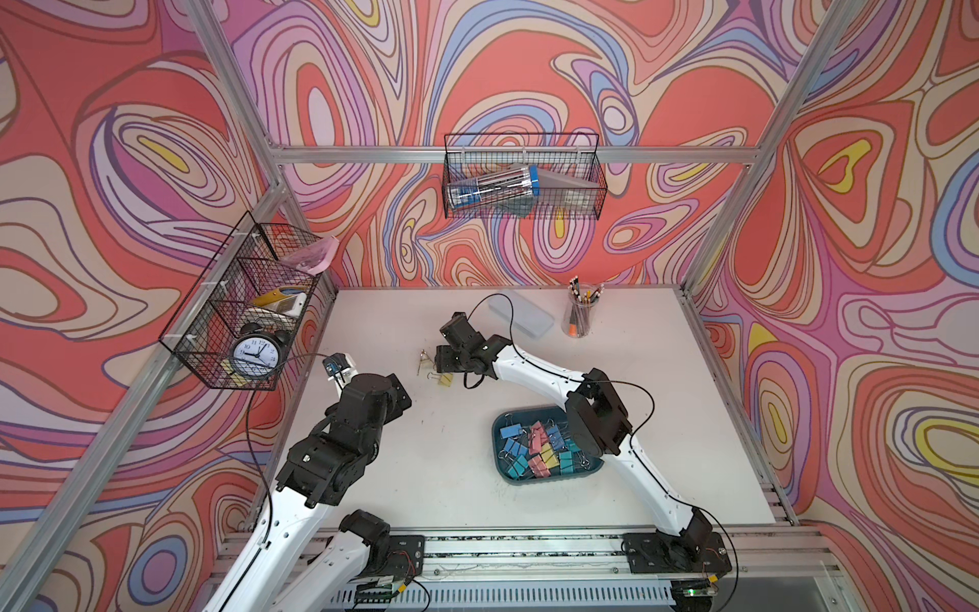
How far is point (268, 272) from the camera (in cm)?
78.4
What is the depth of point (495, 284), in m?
1.27
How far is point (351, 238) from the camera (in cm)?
111.7
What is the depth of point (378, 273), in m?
1.22
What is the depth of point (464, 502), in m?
0.81
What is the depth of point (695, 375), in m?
1.03
